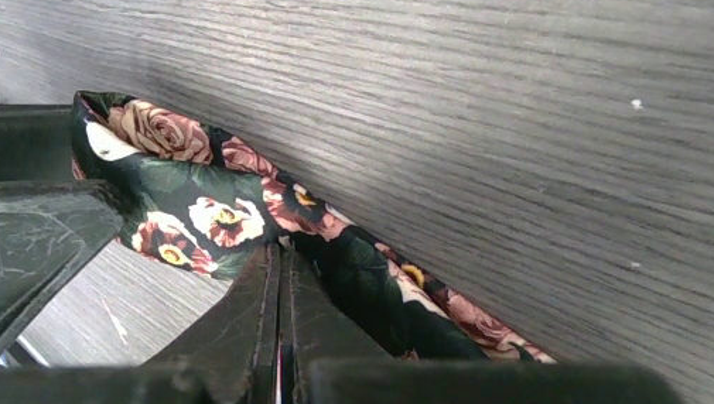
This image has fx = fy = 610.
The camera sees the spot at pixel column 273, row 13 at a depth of 5.0 in.
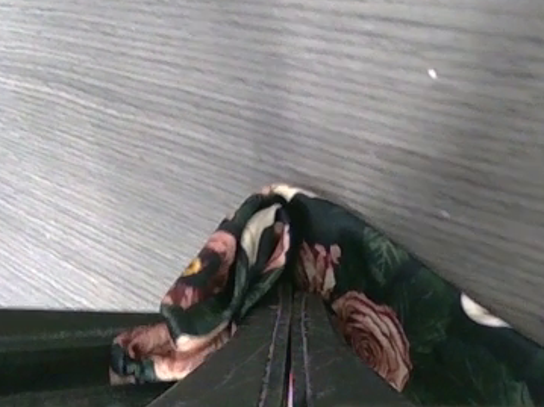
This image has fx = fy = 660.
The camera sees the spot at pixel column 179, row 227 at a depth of 7.1 in.
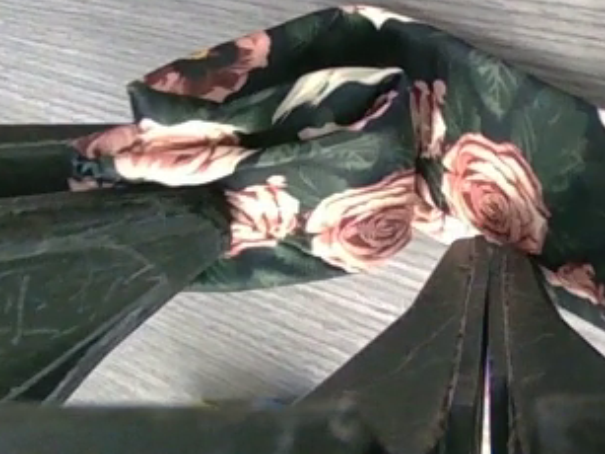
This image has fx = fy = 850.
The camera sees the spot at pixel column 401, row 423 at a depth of 3.0 in.
